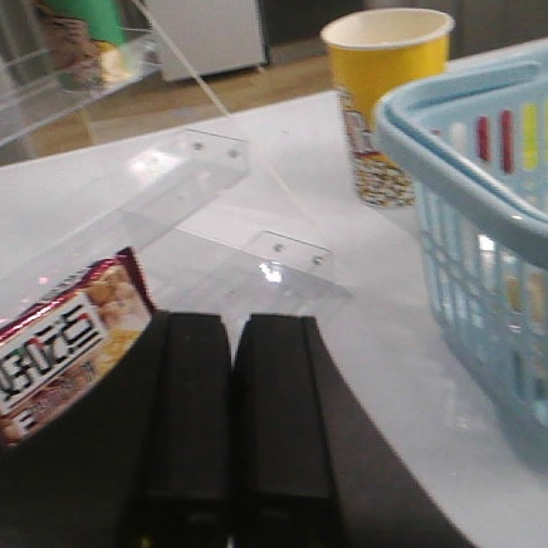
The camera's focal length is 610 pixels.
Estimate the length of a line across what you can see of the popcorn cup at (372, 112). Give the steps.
Actual size: about 19.5 cm
Edge pixels: (358, 194), (390, 9)
Apparent size = sqrt((390 - 358)^2 + (194 - 9)^2) = 188 px
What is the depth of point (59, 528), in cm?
6.1
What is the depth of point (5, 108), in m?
0.451
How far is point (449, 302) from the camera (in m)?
0.437
